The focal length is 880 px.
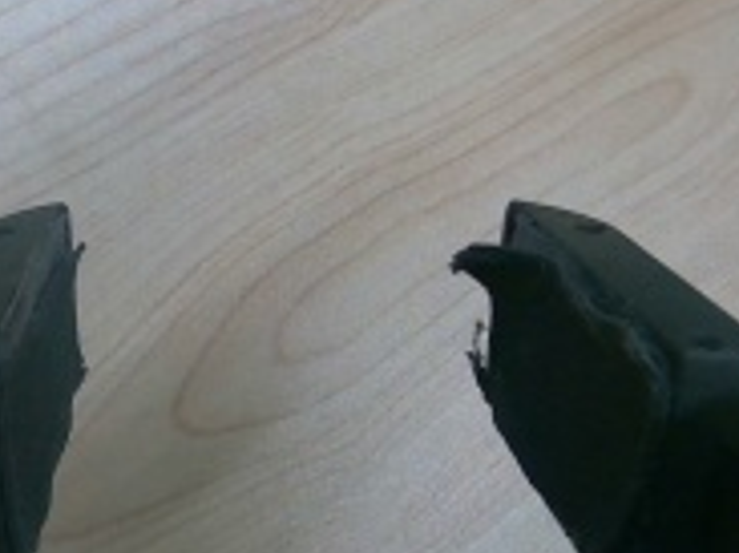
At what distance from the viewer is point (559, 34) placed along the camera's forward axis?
188 mm

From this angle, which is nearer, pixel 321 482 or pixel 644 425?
pixel 644 425

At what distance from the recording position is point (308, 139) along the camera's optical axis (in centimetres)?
16.7

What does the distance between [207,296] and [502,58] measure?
0.256ft

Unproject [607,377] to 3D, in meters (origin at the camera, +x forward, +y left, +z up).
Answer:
(0.088, -0.022, -0.010)

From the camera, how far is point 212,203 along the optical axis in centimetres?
15.9

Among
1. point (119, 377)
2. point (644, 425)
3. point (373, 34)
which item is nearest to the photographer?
point (644, 425)

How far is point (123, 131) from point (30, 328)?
8.2 centimetres

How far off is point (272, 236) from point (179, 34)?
0.04m

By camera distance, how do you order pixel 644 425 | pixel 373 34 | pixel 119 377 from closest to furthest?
pixel 644 425 → pixel 119 377 → pixel 373 34

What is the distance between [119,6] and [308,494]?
97 millimetres

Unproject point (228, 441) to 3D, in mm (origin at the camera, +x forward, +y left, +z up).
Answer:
(150, 25, -29)

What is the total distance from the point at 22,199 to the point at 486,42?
0.318 ft

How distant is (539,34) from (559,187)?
0.03 m

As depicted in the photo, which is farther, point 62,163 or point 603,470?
point 62,163

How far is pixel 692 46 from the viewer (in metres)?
0.20

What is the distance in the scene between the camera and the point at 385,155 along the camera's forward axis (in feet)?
0.56

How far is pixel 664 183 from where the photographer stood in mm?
187

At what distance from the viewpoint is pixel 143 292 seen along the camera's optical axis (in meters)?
0.15

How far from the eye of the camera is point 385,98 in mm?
174

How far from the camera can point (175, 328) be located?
0.15m

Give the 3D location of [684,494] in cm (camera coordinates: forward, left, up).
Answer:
(8.4, -2.8, -2.0)
